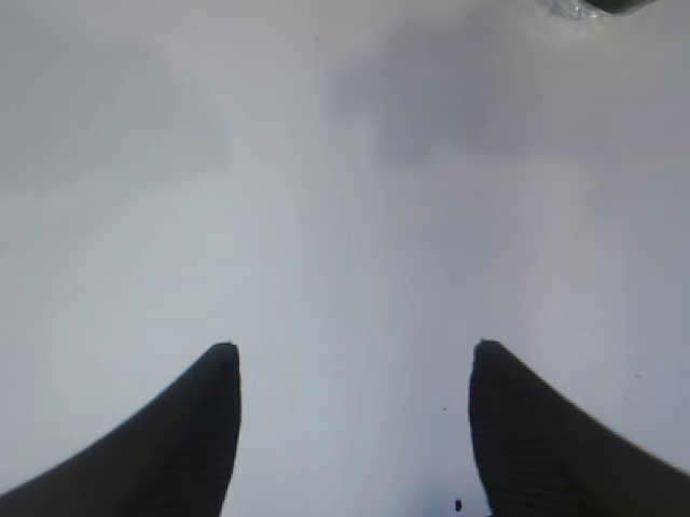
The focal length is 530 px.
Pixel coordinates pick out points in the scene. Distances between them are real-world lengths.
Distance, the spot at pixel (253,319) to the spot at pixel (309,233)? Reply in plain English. The direct distance between the spot at pixel (253,319) and the spot at pixel (309,233) works out to 5.2 centimetres.
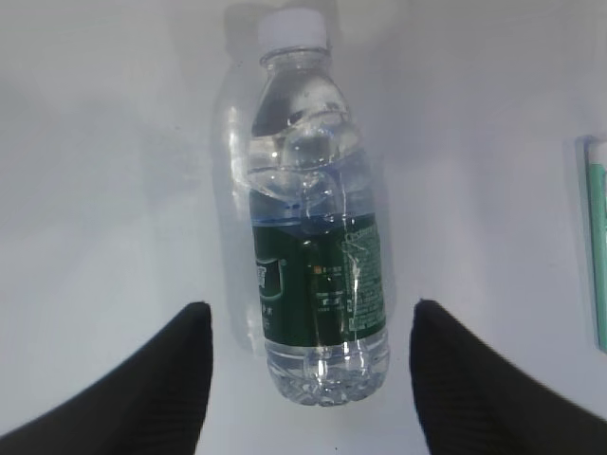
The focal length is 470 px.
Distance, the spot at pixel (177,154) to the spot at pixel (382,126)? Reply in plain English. The direct distance between the spot at pixel (177,154) and the spot at pixel (382,126) works out to 11.3 centimetres.
